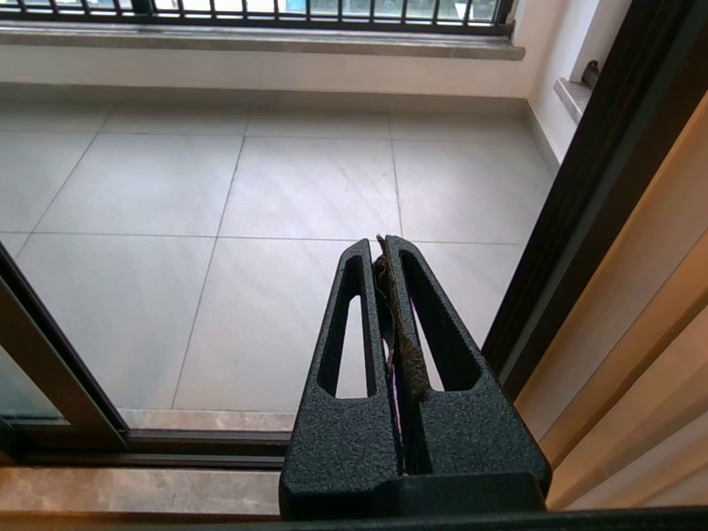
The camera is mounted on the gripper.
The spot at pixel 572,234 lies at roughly 558 millimetres from the camera.
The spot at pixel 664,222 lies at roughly 424 millimetres from the camera.
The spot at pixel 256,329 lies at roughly 1264 millimetres from the camera.
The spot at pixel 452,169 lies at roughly 1781 millimetres from the camera.
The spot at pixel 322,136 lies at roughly 1892 millimetres from the camera.
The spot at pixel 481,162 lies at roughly 1818 millimetres from the camera.
